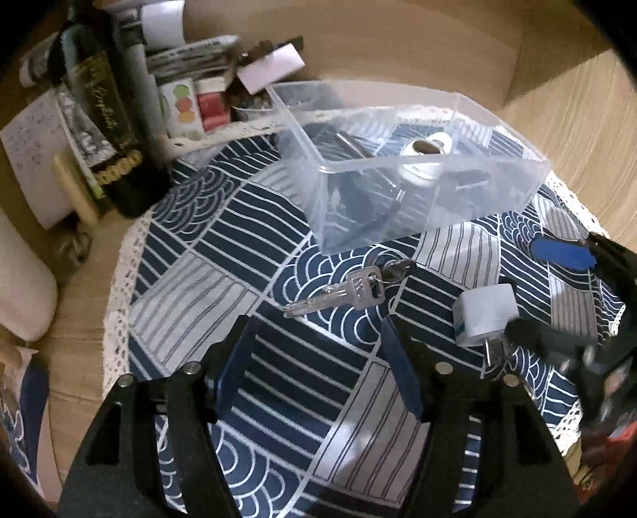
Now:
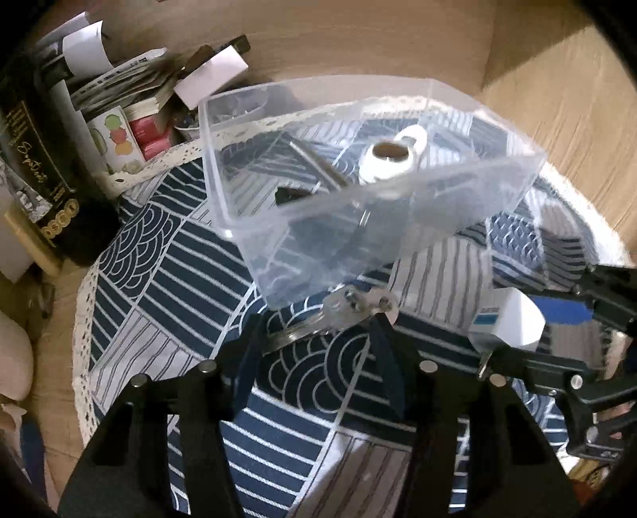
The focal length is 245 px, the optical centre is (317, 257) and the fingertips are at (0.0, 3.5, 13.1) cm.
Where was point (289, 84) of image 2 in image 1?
[337, 84]
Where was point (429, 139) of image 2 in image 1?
[453, 146]
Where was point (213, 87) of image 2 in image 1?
[271, 78]
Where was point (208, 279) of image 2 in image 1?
[270, 228]
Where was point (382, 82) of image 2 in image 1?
[415, 92]
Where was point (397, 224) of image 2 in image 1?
[424, 206]
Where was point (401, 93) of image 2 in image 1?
[432, 103]
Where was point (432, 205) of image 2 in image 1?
[454, 195]
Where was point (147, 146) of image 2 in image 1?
[207, 119]
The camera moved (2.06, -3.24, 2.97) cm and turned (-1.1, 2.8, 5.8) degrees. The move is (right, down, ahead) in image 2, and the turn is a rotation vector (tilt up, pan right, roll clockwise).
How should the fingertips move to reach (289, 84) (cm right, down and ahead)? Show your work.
Same point in image 1: (337, 84)
Lens distortion: too large to triangulate
Depth by eye: about 16.9 cm
Right of the camera: about -2.4 cm
Down from the camera: about -14.6 cm
From the fingertips = (right, down, depth) - fingertips = (-2.4, -14.6, 16.9) - (0.0, 3.5, 13.1) = (-2.4, -18.1, 3.8) cm
Between the fingers? no
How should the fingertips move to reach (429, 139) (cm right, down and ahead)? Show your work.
Same point in image 1: (453, 146)
Lens distortion: too large to triangulate
Depth by eye: about 25.1 cm
Right of the camera: about 13.6 cm
Down from the camera: about -14.4 cm
From the fingertips = (right, down, depth) - fingertips = (13.6, -14.4, 25.1) - (0.0, 3.5, 13.1) = (13.6, -17.9, 12.0) cm
Between the fingers? no
